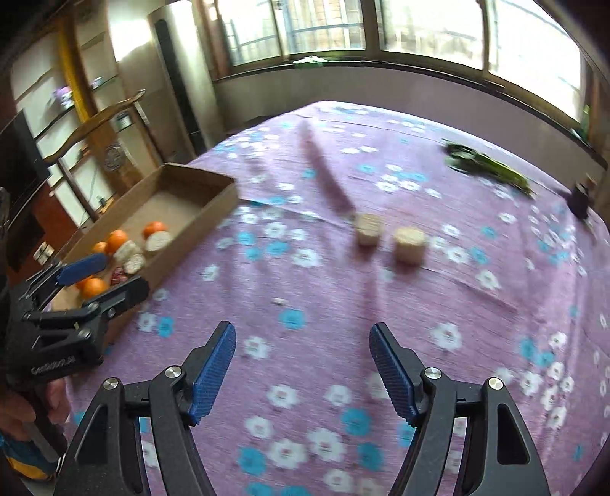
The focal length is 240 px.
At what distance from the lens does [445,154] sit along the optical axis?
13.21 inches

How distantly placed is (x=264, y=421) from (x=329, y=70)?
1484 mm

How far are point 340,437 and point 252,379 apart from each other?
7.9 centimetres

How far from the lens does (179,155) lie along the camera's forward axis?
1764 mm

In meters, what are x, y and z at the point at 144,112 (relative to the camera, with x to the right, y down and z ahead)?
(-1.312, -1.260, 1.319)

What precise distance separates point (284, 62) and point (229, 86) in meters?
0.563

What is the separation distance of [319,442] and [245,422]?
5.5 centimetres

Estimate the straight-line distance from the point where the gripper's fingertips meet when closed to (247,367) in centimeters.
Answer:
7.5

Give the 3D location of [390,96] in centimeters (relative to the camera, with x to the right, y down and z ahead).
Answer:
(45.8, -86.2, 92.1)

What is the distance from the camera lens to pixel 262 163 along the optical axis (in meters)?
0.370

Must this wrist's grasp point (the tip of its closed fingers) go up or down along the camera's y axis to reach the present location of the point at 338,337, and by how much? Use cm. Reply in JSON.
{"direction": "down", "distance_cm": 2.1}

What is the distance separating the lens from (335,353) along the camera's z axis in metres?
0.168

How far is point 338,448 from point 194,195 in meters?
0.367

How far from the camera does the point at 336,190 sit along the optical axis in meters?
0.289

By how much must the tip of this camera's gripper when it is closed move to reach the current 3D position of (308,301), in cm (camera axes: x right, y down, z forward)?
(0.5, -0.3, 6.9)

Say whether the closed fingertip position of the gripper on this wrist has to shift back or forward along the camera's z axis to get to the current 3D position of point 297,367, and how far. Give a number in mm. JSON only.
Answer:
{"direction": "forward", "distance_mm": 36}

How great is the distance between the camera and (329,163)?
13.21 inches

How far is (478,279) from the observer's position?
0.598 ft

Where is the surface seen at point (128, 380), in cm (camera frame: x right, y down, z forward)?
(-17.2, 11.6, 16.3)

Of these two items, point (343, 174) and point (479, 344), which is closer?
point (479, 344)

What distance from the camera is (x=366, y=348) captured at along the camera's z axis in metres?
0.166

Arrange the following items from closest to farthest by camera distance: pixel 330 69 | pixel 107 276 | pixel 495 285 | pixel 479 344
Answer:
pixel 479 344 < pixel 495 285 < pixel 107 276 < pixel 330 69

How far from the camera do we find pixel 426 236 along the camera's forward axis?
22.5 cm

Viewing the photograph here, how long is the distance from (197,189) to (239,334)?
25.0 cm

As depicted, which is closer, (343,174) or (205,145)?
(343,174)

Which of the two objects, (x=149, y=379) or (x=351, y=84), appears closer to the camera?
(x=149, y=379)

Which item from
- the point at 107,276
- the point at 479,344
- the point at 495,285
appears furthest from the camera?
the point at 107,276
